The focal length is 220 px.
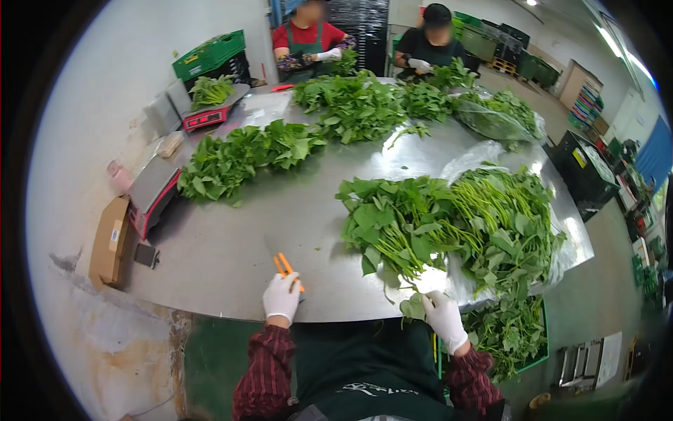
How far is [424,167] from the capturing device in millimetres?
736

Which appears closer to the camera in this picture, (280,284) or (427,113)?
(280,284)

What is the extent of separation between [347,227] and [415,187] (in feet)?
0.661

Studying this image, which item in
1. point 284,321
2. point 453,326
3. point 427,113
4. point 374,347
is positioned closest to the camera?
point 453,326

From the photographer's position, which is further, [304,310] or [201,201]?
[201,201]

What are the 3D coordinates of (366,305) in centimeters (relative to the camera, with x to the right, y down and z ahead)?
(2.7, 20.4, 49.3)

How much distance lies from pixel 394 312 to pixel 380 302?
4.2 cm

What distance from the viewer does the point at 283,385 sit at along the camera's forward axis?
326 millimetres

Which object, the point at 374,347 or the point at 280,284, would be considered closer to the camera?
the point at 280,284

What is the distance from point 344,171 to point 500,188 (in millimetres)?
513

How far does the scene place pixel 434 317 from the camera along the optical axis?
364mm

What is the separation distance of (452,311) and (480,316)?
18.12 inches

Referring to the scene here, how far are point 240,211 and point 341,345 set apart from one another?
508 mm

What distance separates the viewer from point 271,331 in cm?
37.3

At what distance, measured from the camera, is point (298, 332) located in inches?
21.08

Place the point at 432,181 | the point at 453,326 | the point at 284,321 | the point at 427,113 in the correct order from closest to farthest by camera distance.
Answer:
the point at 453,326 < the point at 284,321 < the point at 432,181 < the point at 427,113

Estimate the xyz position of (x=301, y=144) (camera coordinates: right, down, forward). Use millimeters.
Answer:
(-177, -251, 653)

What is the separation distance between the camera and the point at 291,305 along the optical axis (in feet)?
1.379

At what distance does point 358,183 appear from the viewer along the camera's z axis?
51.7 cm

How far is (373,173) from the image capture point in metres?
0.709

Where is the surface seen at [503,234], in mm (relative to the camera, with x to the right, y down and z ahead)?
(366, 32, 442)

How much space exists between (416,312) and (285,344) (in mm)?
315

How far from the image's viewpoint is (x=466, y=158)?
735 millimetres
